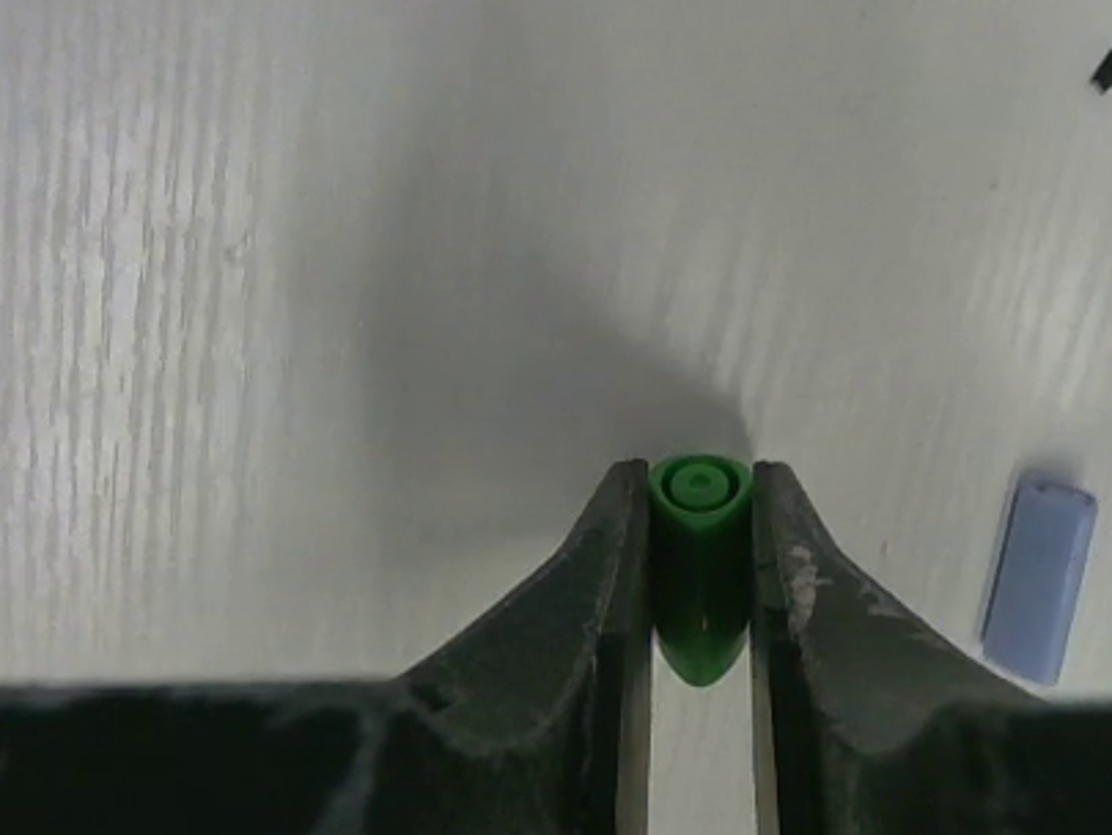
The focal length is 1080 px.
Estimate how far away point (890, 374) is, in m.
0.158
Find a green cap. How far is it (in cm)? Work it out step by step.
Pixel: (701, 583)
Opposite edges: (700, 454), (700, 685)
Size in pixels = 685 − 454 = 231 px
Physical size ≈ 3.0 cm
Distance from the camera = focal length × physical size / size in pixels = 1080 × 3.0 / 231 = 14.0 cm
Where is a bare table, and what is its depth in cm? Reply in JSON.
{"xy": [374, 103], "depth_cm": 12.8}
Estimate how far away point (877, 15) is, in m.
0.143
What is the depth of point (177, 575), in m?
0.136
